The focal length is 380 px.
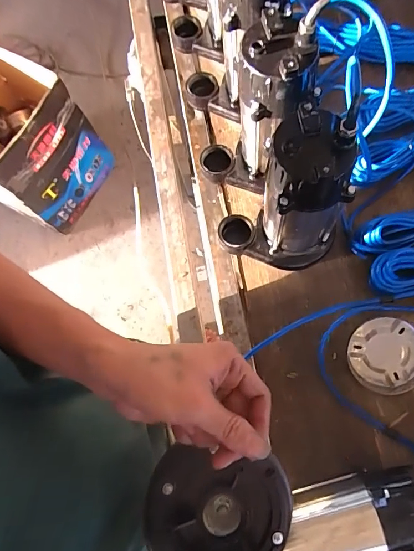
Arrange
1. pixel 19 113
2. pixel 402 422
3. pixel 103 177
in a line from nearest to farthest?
pixel 402 422, pixel 19 113, pixel 103 177

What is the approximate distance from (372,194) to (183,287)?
35.7 cm

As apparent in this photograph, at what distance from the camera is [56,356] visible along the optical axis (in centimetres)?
31.4

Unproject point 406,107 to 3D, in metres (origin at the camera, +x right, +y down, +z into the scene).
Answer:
(0.351, -0.295, 0.630)

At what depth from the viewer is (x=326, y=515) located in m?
0.45

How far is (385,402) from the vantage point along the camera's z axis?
1.790 feet

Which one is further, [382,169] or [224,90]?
[224,90]

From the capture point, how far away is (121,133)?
5.550 ft

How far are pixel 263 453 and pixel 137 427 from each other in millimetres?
153

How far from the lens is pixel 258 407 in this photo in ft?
0.98

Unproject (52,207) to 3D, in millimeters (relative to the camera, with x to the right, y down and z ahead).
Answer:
(-529, -240, 1386)

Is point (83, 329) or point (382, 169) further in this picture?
point (382, 169)

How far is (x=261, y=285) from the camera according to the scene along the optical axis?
0.61 metres

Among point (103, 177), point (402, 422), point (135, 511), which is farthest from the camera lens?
point (103, 177)

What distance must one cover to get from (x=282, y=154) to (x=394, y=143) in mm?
353

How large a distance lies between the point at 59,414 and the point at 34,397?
0.03 m

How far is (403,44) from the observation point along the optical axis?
65.3 cm

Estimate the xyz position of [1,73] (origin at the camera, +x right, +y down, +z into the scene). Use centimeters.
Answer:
(-70.8, -70.7, 139.8)

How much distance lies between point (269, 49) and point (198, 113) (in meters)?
0.30

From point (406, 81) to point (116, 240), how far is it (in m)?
1.14

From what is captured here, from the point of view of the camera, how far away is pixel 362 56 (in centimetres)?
69.8

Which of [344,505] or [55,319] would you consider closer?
[55,319]

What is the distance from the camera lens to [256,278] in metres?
0.61
